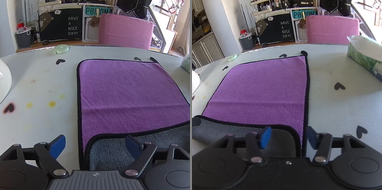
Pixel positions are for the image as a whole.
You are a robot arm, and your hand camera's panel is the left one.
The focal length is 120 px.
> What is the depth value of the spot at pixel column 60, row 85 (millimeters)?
Roughly 274 mm from the viewpoint.
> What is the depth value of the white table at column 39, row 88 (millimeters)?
Roughly 263 mm from the viewpoint.
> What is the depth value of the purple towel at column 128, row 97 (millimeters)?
Roughly 257 mm from the viewpoint.
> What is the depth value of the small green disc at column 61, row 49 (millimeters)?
Roughly 379 mm from the viewpoint.
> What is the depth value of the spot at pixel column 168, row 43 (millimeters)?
Roughly 1771 mm from the viewpoint.
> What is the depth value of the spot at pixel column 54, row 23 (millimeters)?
Roughly 1425 mm from the viewpoint.
